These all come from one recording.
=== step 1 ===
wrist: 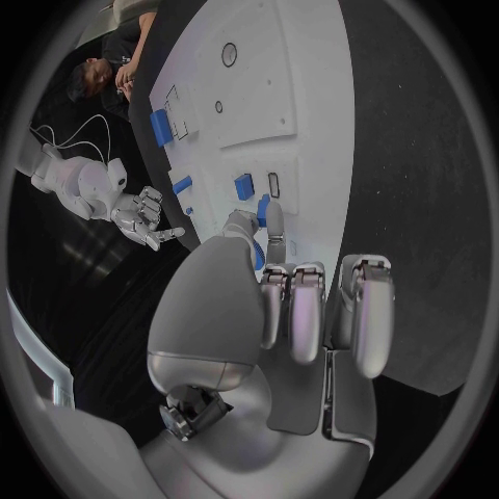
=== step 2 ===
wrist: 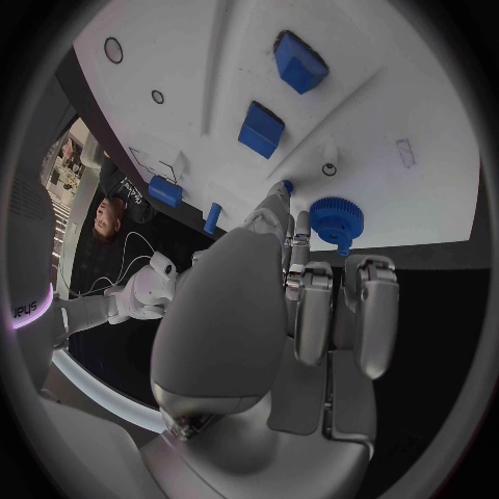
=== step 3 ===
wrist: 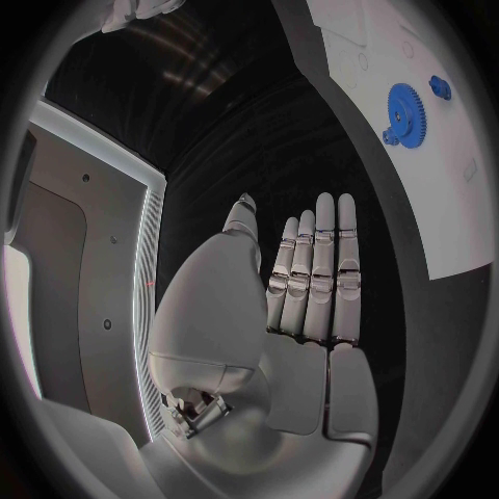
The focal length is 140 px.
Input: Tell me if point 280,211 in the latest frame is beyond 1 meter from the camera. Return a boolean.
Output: False
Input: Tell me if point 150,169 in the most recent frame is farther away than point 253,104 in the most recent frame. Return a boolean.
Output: True
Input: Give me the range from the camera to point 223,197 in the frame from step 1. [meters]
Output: It's about 0.23 meters away.
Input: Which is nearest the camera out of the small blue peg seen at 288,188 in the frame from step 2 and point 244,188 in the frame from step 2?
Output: The small blue peg seen at 288,188 in the frame from step 2 sits closer.
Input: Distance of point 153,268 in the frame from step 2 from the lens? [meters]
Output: Roughly 0.27 meters from the viewpoint.
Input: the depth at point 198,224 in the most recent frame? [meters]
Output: Maybe 0.86 meters.
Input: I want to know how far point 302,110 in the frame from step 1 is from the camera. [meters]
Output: Depth: 0.09 meters.
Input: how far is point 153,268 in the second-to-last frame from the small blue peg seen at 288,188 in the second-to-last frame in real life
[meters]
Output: Straight line: 0.31 meters.
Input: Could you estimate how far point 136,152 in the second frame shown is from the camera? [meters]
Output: Roughly 0.13 meters from the viewpoint.
